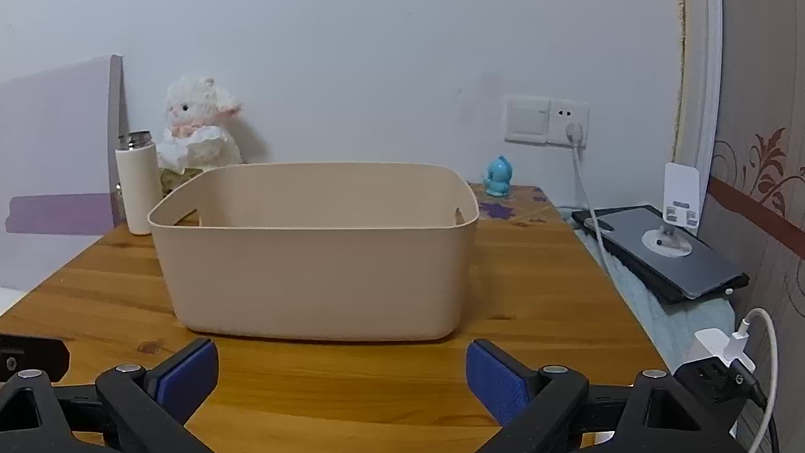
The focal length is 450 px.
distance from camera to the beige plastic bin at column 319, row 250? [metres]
0.345m
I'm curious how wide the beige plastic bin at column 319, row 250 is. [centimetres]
26.4cm
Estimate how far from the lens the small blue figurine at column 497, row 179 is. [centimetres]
75.9cm
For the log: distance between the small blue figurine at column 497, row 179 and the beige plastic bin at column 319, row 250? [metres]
0.512m
